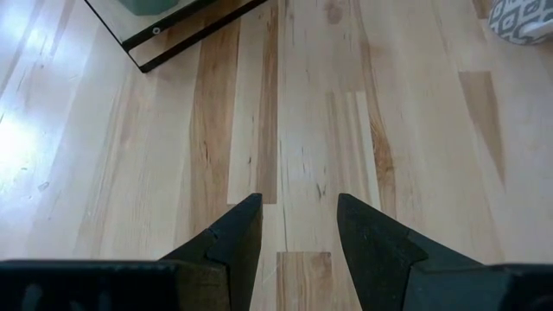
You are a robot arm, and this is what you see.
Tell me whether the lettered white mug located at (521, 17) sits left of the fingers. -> No
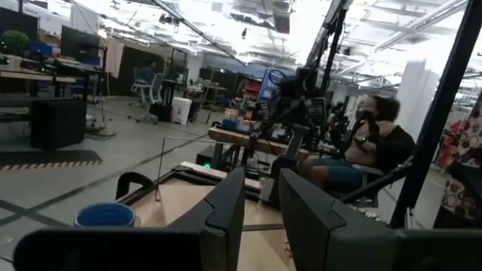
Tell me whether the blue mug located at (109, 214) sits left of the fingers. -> Yes
